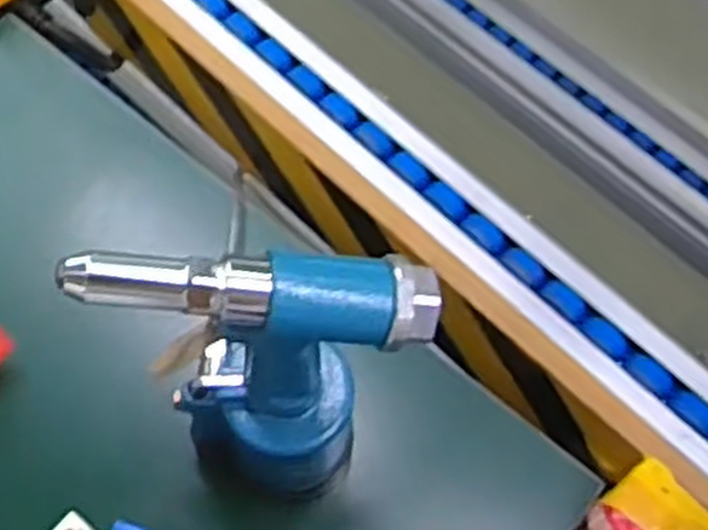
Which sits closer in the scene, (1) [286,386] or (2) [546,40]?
(1) [286,386]

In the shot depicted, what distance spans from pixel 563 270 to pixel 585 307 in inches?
1.22

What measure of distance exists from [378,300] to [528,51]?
3.354 ft

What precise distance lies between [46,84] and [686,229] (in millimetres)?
782

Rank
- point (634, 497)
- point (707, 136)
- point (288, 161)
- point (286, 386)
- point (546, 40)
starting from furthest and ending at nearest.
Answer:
1. point (546, 40)
2. point (707, 136)
3. point (288, 161)
4. point (634, 497)
5. point (286, 386)

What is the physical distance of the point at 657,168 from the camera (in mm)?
1199

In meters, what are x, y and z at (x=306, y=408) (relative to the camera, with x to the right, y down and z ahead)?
(-0.027, 0.081, 0.534)

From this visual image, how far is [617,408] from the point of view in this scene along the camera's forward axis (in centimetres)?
62.8

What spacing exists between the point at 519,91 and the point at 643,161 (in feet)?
0.717

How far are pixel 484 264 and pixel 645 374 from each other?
13.4cm

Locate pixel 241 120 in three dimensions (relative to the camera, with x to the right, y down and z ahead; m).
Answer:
(-0.092, -0.118, 0.765)

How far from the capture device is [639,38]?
71.04 inches

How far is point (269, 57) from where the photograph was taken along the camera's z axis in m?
0.795

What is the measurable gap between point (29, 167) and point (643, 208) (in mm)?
791

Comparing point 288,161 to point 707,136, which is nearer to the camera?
point 288,161

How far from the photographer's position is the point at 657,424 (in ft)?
2.107

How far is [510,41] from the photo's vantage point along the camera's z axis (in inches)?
53.92

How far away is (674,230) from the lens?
1.196m

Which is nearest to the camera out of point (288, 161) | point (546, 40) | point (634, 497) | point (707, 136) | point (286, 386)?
point (286, 386)

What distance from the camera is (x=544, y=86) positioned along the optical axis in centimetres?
132.1

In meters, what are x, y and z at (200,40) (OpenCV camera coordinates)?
(-0.128, -0.187, 0.777)

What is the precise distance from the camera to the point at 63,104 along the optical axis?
0.792 metres

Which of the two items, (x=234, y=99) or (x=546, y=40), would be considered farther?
(x=546, y=40)
